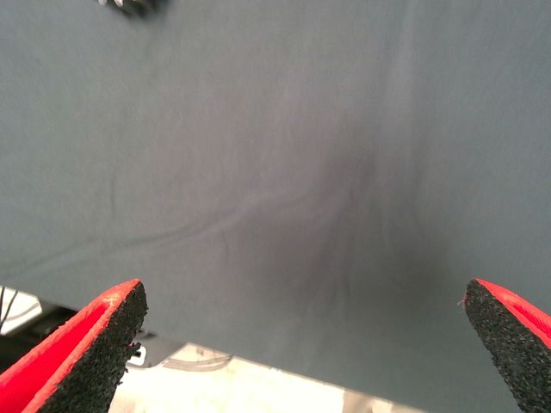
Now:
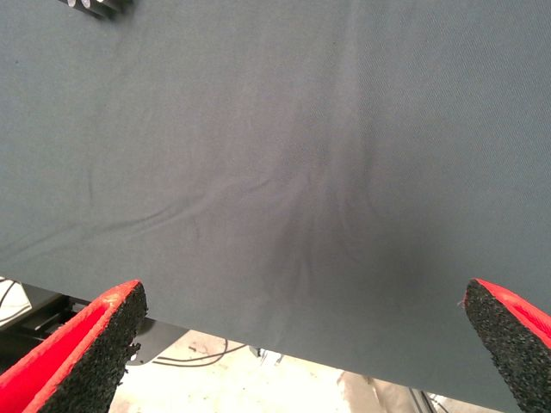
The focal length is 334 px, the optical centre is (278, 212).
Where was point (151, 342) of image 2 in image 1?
[160, 345]
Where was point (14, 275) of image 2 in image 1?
[28, 289]
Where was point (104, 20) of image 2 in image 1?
[134, 18]
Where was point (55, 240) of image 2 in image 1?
[73, 254]
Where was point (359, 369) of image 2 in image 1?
[394, 398]
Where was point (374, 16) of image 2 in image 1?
[433, 17]
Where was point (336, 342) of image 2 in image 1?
[371, 369]
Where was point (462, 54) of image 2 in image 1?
[530, 59]
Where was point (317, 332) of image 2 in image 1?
[351, 358]
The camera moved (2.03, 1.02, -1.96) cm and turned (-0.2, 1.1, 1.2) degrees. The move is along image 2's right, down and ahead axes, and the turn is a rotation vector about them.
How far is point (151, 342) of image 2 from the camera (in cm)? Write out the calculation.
Match in image 1: (160, 345)
Lens distortion: small
Without the rotation = (160, 345) rotated by (0.2, -1.1, -1.2) degrees = (156, 347)
Parallax in x = 156 − 151 = 5 px, too small to triangulate
Estimated depth ≈ 92.0 cm
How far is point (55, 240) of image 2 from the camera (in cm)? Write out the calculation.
Match in image 1: (73, 254)
Lens distortion: small
Without the rotation = (73, 254) rotated by (0.2, -1.1, -1.2) degrees = (65, 258)
Parallax in y = 258 − 240 = 18 px
Pixels from centre = 258 − 212 = 46 px
Depth = (focal length × move down − pixels from centre × move ahead) / parallax = (334 × 1.02 − 46 × (-1.96)) / 18 = (340.68 − (-90.16)) / 18 = 430.84 / 18 = 23.9 cm
